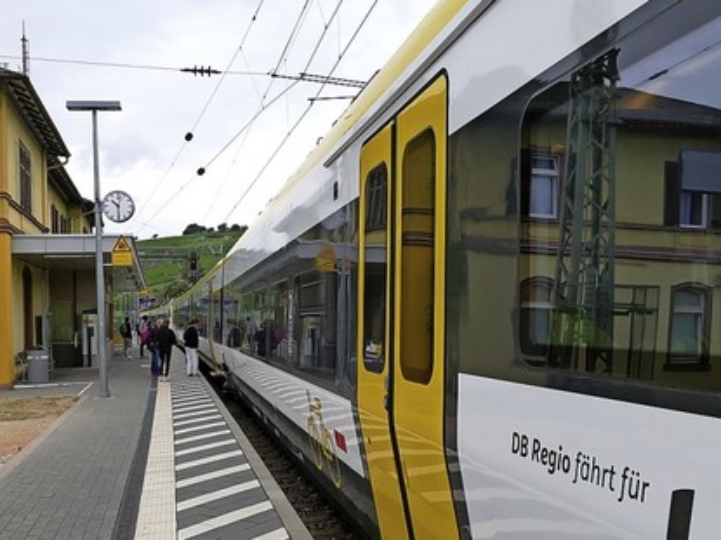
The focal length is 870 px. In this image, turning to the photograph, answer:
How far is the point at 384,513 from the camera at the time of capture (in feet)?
15.5

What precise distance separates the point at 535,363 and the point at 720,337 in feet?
2.82

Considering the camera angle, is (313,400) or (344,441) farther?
(313,400)

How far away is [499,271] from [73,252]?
62.6ft

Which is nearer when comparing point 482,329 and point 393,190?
point 482,329

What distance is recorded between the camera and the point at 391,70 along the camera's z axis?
15.7 ft

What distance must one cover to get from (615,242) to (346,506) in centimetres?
417

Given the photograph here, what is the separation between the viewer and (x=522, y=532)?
9.35 ft

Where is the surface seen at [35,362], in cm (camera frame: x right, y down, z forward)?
(-785, 223, 2092)

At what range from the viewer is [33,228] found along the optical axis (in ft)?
76.4

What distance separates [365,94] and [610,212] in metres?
3.23

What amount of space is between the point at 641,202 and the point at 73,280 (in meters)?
30.4

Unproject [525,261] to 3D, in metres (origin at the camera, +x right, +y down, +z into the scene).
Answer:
(0.56, -0.03, 2.96)

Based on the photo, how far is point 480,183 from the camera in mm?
3309

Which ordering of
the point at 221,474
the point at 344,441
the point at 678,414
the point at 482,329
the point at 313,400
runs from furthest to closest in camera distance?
the point at 221,474 → the point at 313,400 → the point at 344,441 → the point at 482,329 → the point at 678,414

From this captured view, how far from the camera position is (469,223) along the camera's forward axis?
339cm

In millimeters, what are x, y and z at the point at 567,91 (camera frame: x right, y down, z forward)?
(634, -549, 2705)

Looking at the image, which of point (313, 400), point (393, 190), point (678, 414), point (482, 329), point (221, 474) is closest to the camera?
point (678, 414)

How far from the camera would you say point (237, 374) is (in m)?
14.8

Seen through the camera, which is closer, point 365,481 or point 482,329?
point 482,329

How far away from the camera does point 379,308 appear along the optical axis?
184 inches

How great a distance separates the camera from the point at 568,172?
2.73 m

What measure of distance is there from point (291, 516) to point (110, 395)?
486 inches
